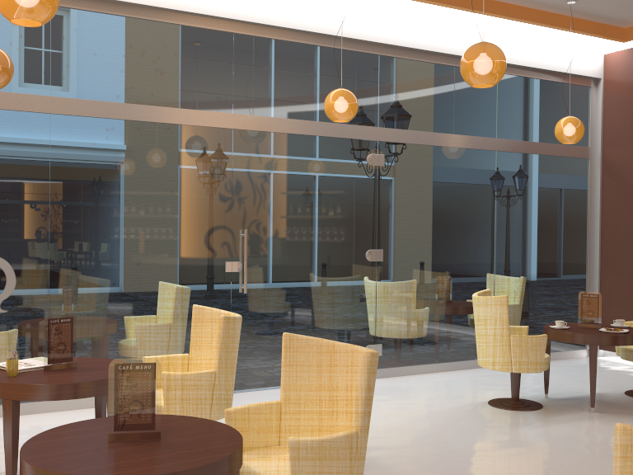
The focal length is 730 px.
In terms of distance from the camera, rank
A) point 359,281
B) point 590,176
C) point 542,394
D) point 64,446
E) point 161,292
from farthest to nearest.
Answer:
point 590,176, point 359,281, point 542,394, point 161,292, point 64,446

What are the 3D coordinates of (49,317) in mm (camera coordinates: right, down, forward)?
(-1612, 481, 4405)

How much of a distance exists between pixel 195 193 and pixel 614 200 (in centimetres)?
532

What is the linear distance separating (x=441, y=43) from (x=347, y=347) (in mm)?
5238

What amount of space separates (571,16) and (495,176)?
1971 mm

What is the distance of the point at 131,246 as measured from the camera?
6425 mm

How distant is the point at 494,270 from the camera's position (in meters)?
8.48

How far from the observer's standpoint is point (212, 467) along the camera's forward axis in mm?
2695

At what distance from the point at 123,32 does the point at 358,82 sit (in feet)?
7.99

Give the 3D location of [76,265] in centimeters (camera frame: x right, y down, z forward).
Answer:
(-204, 24, 620)

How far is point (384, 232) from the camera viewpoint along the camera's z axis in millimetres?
7729

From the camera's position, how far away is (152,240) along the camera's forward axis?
6.52m

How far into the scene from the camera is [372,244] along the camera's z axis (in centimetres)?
765

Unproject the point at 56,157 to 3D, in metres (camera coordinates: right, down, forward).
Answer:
(-2.18, -0.67, 6.11)

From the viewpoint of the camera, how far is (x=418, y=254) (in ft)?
26.1

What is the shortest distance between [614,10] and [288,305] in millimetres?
4811

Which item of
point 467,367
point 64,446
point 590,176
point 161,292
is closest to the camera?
point 64,446

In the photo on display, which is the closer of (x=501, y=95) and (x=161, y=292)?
(x=161, y=292)

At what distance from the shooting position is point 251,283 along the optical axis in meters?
6.99

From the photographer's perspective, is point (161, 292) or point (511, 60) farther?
point (511, 60)

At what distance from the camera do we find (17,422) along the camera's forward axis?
4080 millimetres

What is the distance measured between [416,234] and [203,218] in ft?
8.03

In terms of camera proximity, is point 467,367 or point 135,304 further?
point 467,367
